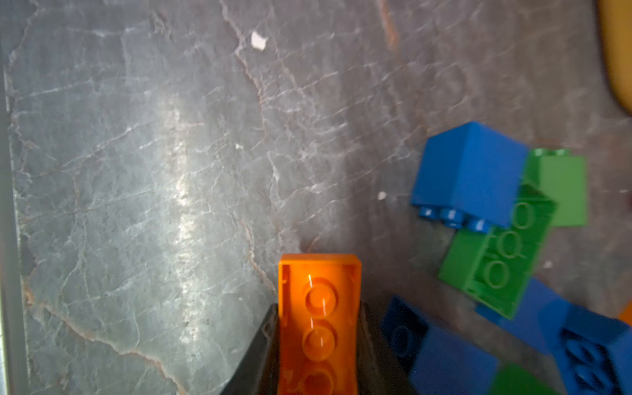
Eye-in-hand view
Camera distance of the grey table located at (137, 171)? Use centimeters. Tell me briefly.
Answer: 10.6 centimetres or so.
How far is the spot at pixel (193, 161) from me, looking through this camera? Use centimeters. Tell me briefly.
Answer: I'd say 11.0 centimetres.
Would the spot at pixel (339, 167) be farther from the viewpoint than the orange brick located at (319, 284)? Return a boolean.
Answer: true
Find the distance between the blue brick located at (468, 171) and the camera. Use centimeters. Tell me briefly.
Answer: 10.0 centimetres.
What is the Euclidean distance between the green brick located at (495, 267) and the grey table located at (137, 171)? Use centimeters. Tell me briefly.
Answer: They're about 18.6 centimetres apart.
